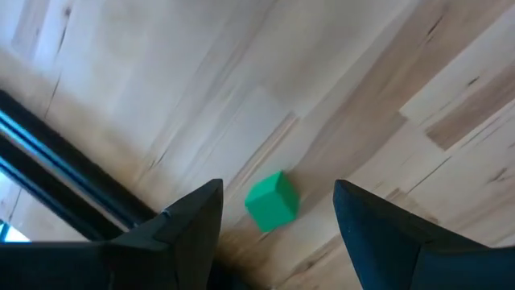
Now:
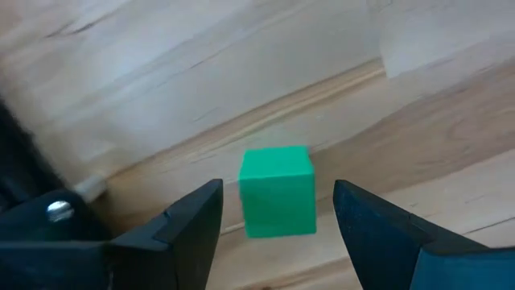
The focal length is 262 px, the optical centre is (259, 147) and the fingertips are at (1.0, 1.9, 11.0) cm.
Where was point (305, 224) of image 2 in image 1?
[281, 217]
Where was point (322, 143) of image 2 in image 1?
[288, 167]
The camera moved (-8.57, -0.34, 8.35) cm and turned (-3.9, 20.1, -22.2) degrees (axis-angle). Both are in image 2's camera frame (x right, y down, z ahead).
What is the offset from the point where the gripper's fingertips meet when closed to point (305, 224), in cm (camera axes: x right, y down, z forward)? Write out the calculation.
Match in image 1: (281, 217)
Lens distortion: small
With the camera's turn undone = (281, 217) rotated by (3.9, -20.1, 22.2) degrees = (164, 186)
Parallax in x = 164 - 305 = -141 px
Pixels from centre = 164 - 259 = -95 px
Depth = (focal length × move right - pixels from centre × move ahead) / parallax = (262 × (-8.57) - (-95) × 8.35) / (-141) = (-2245.34 - (-793.25)) / (-141) = -1452.09 / (-141) = 10.3 cm
Right of the camera = (x - centre x) × depth / focal length = (305 - 259) × 10.3 / 262 = 1.8 cm
Down from the camera = (y - centre y) × depth / focal length = (224 - 147) × 10.3 / 262 = 3.0 cm
From the fingertips = (right, down, depth) - fingertips = (1.8, 3.0, 10.3) - (1.0, 1.9, 11.0) = (0.8, 1.1, -0.7) cm
Would the fingertips close on that exact spot? yes
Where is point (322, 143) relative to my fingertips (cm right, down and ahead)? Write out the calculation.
Match in image 1: (288, 167)
Lens distortion: small
With the camera's turn undone = (288, 167) rotated by (3.9, -20.1, 22.2) degrees = (191, 141)
Parallax in x = 191 - 322 = -131 px
Pixels from centre = 191 - 259 = -68 px
Depth = (focal length × move right - pixels from centre × move ahead) / parallax = (262 × (-8.57) - (-68) × 8.35) / (-131) = (-2245.34 - (-567.8)) / (-131) = -1677.54 / (-131) = 12.8 cm
Right of the camera = (x - centre x) × depth / focal length = (322 - 259) × 12.8 / 262 = 3.1 cm
Down from the camera = (y - centre y) × depth / focal length = (143 - 147) × 12.8 / 262 = -0.2 cm
From the fingertips = (right, down, depth) - fingertips = (3.1, -0.2, 12.8) - (1.0, 1.9, 11.0) = (2.1, -2.1, 1.8) cm
Would the fingertips close on that exact spot? no
